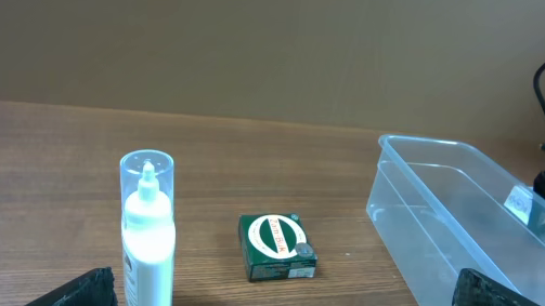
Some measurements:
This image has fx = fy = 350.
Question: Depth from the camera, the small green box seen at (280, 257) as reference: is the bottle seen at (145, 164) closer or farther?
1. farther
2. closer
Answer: 2.

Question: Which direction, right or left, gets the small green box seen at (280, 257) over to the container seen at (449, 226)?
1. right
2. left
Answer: 1.

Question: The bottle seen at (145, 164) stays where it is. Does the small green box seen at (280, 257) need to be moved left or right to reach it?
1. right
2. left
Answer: 2.

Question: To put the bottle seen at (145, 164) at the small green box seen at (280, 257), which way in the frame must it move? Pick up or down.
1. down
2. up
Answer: 1.

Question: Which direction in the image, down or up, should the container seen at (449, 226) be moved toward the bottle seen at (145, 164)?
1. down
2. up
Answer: 2.

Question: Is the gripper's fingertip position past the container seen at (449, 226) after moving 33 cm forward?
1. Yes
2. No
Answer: 1.

